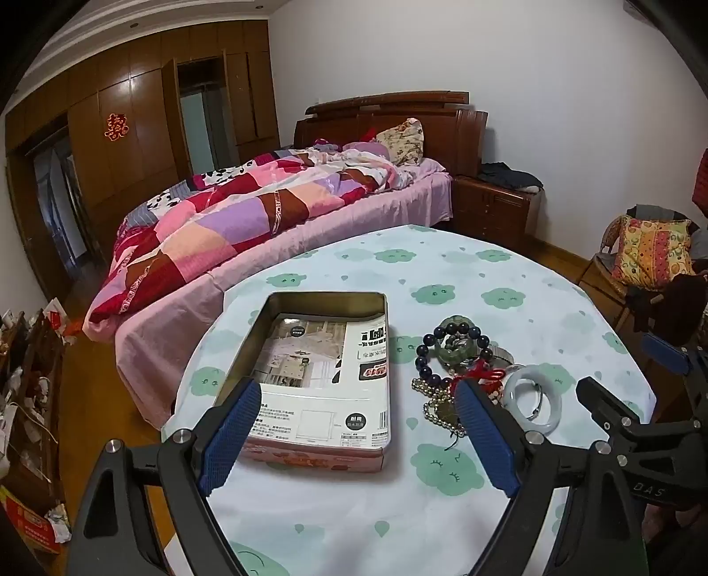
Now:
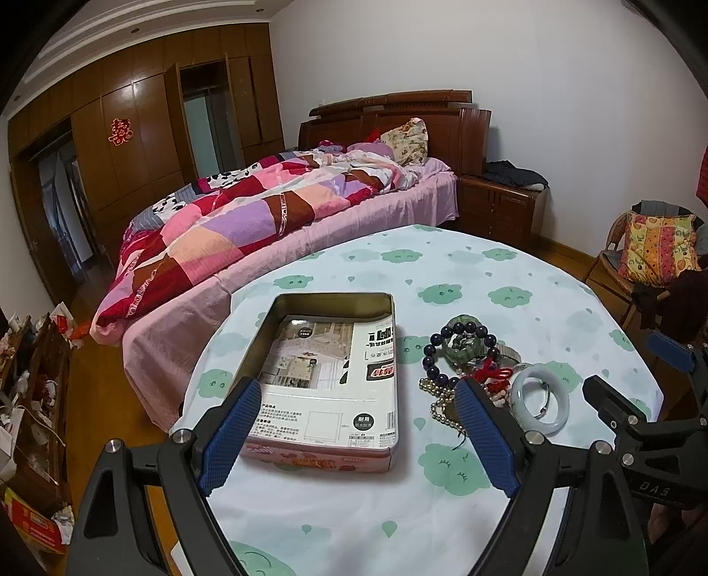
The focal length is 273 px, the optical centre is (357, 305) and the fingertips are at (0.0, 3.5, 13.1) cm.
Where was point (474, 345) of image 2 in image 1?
[467, 346]
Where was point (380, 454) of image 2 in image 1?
[373, 454]
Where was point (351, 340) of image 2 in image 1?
[344, 339]
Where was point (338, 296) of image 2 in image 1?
[331, 295]
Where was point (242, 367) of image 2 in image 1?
[234, 366]
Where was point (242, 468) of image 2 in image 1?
[235, 467]
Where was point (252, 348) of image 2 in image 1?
[245, 347]
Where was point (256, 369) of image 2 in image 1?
[249, 367]
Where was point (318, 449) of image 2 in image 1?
[310, 448]
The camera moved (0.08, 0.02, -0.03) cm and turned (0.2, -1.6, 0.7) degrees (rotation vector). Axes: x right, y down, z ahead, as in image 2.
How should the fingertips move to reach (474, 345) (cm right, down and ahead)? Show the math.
Same point in image 1: (467, 346)
Lens distortion: small
Without the rotation = (467, 346) rotated by (-0.2, 1.6, -0.7) degrees = (477, 346)
Disparity in x = 477 - 474 = 3 px, too small to triangulate
Estimated depth ≈ 26.3 cm
Right of the camera ≈ 12.2 cm
Down from the camera ≈ 4.2 cm
From the fingertips = (right, down, depth) - fingertips = (12.2, 4.2, 26.3) - (0.0, 3.5, 13.1) = (12.2, 0.7, 13.2) cm
Between the fingers? no
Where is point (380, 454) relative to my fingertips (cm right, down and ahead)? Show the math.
Same point in image 1: (373, 454)
Lens distortion: too large to triangulate
Estimated depth ≈ 17.2 cm
Right of the camera ≈ 1.6 cm
Down from the camera ≈ 10.5 cm
From the fingertips = (right, down, depth) - fingertips = (1.6, 10.5, 17.2) - (0.0, 3.5, 13.1) = (1.6, 7.0, 4.1) cm
Between the fingers? no
